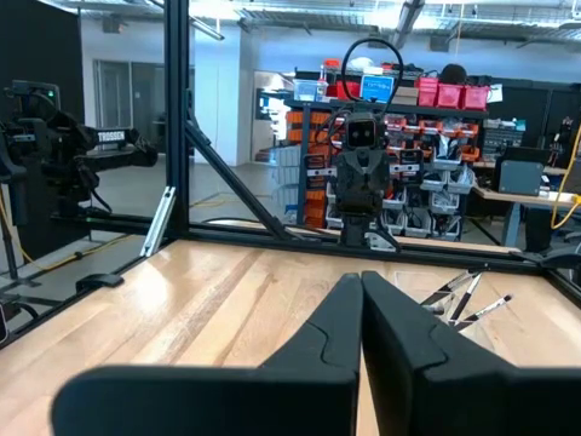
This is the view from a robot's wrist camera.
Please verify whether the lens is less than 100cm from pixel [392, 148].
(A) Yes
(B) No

(B) No

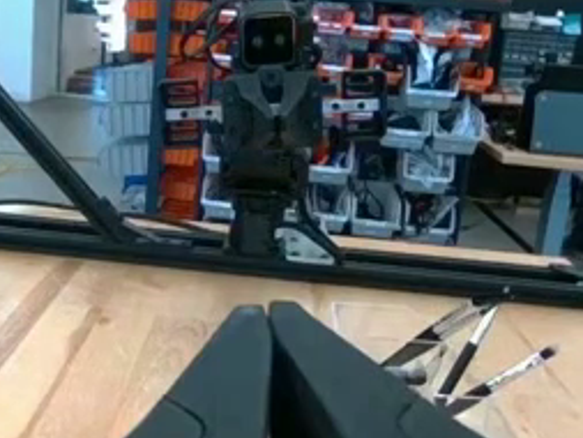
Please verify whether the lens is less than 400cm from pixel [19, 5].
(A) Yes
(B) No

(B) No

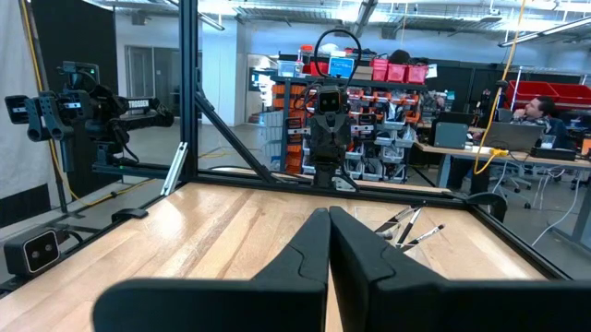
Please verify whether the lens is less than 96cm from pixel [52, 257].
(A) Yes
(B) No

(A) Yes

